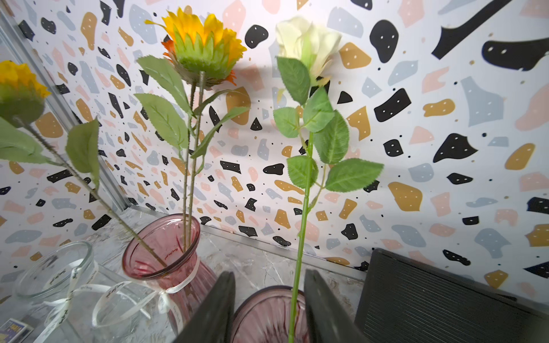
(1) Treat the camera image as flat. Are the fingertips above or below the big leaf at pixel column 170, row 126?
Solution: below
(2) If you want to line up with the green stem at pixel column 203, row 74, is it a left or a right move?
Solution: left
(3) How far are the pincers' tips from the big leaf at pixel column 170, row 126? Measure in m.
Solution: 0.267
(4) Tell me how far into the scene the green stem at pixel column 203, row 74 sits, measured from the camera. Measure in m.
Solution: 0.220
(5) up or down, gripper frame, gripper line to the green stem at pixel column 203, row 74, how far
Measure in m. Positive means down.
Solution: -0.081
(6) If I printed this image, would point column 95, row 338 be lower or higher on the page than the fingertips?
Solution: lower
